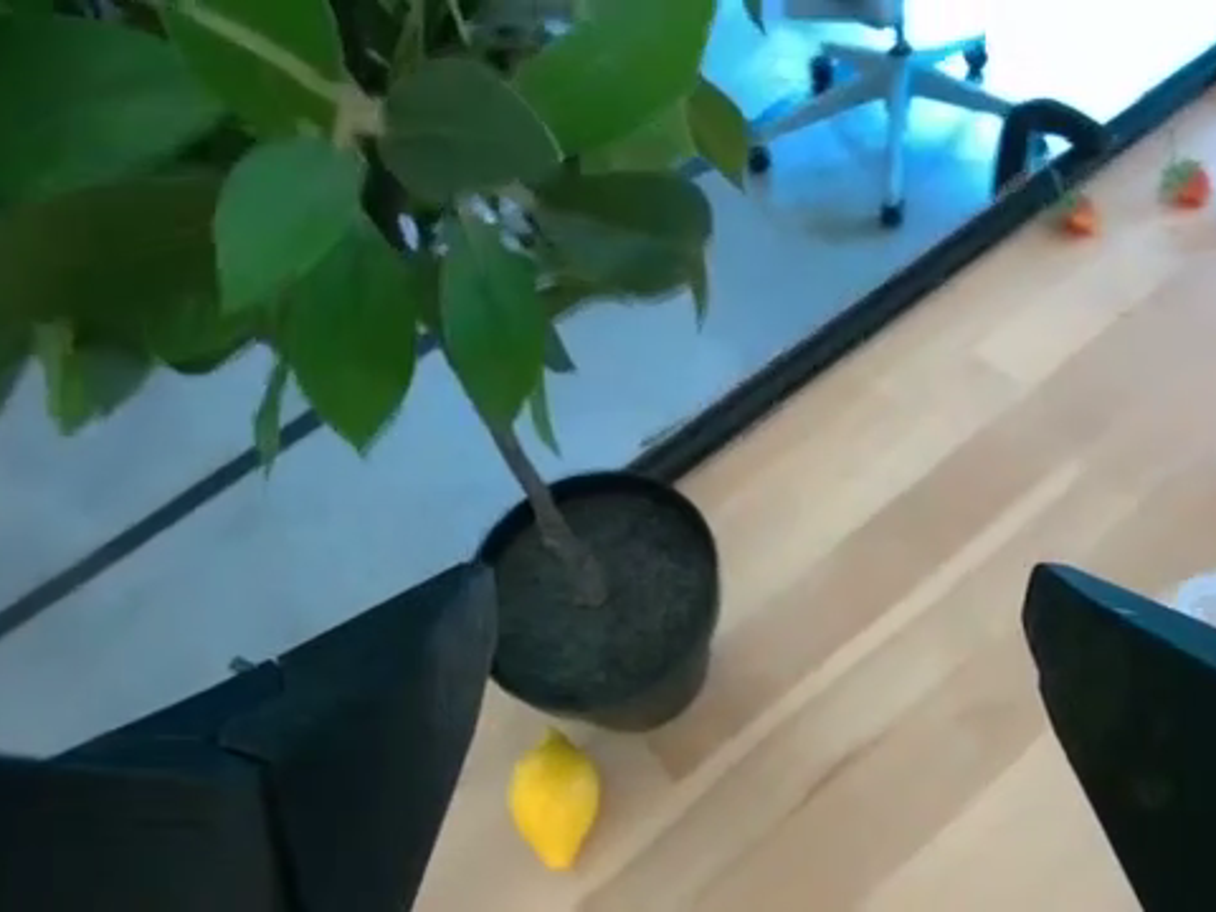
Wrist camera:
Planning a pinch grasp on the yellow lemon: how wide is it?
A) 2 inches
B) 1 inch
A) 2 inches
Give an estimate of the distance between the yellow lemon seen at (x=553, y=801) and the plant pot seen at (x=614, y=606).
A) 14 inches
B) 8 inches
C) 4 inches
C) 4 inches
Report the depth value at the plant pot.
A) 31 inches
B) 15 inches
B) 15 inches
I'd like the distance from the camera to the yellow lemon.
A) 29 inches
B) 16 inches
B) 16 inches
